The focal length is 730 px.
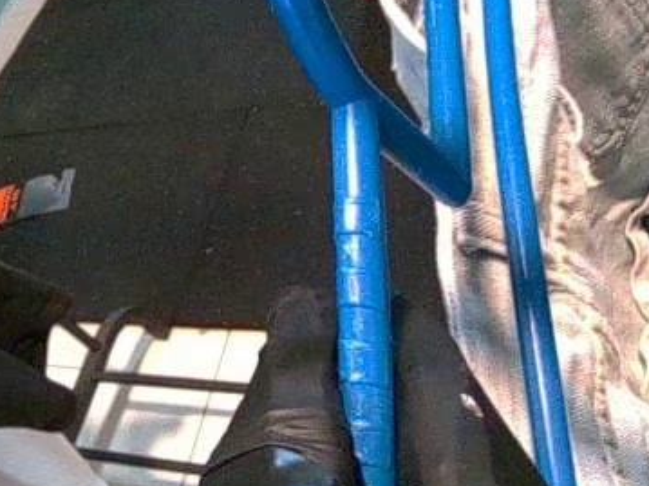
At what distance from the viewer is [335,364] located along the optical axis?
0.258ft

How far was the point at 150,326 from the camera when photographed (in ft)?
3.614

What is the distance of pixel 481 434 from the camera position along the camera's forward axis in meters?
0.069

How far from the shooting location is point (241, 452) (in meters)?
0.068

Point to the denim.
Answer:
[606,87]

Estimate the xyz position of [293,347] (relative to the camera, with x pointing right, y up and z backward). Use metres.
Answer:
(-0.003, -0.011, -0.079)

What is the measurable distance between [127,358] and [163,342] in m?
0.065

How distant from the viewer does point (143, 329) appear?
1.121m

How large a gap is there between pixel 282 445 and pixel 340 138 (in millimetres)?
43

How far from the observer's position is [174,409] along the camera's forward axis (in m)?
1.038

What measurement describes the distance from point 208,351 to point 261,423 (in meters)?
1.024

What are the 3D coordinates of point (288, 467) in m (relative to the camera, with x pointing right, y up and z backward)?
(-0.003, -0.020, -0.065)

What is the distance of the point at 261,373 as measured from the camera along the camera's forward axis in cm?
7.7

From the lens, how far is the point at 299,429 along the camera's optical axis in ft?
0.224
